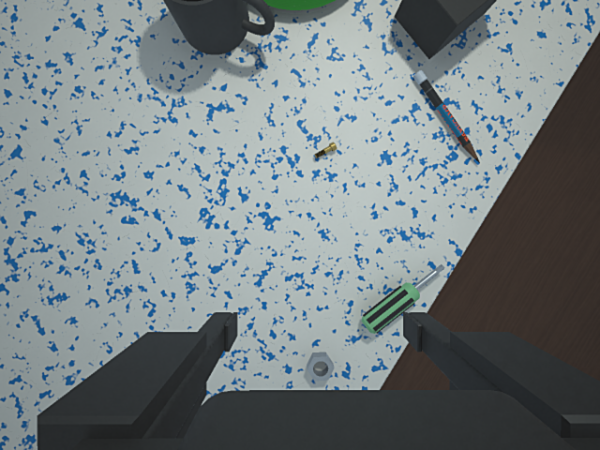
A straight line from the bolt at (326, 150) to the nut at (322, 373) would be 0.24 meters long.
As far as I can tell, the bolt at (326, 150) is 0.37 meters from the camera.
The screwdriver at (396, 304) has a depth from the camera of 0.36 meters.
Looking through the camera, pixel (125, 30) is about 0.37 meters away.
Of pixel (463, 312) and the nut at (322, 373), the one with the larger depth is pixel (463, 312).
Looking through the camera, pixel (15, 209) is about 0.37 meters away.
In this image, the depth of the pencil at (444, 113) is roughly 0.37 meters.
